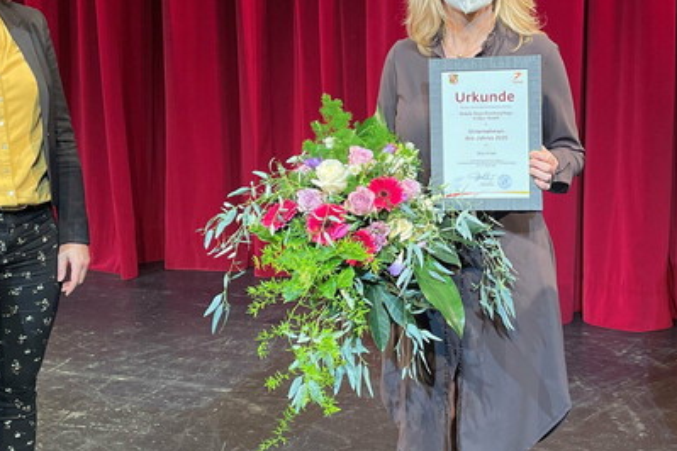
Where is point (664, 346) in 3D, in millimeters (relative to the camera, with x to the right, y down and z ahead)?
(1280, 480, 4268)

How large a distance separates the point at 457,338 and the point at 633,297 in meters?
2.58

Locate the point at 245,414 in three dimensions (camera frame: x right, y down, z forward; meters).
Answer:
(-0.29, 0.62, 3.71)

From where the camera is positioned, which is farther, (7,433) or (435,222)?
(7,433)

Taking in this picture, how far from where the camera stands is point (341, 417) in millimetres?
3636

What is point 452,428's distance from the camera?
2166 mm

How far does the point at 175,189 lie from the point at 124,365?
1.63 metres

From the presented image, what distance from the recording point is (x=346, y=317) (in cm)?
196

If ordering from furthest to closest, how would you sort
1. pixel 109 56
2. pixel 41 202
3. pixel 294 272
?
pixel 109 56 → pixel 41 202 → pixel 294 272

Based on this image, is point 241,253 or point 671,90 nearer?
point 671,90

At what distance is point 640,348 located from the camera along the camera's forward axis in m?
4.26

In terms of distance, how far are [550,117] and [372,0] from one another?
302cm

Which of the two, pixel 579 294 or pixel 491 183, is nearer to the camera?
pixel 491 183

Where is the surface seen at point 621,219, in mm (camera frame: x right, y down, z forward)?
(1174, -26, 4529)

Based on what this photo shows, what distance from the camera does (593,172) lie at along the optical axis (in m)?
4.60

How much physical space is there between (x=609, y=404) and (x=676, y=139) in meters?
1.41

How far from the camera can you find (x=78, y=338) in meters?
4.64

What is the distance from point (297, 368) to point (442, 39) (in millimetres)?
701

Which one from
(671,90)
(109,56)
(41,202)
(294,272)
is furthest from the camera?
(109,56)

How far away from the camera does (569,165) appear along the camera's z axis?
209 centimetres

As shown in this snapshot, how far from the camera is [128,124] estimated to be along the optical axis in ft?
19.5

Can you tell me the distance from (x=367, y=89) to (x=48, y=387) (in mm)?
1988

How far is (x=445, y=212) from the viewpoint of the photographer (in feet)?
6.47
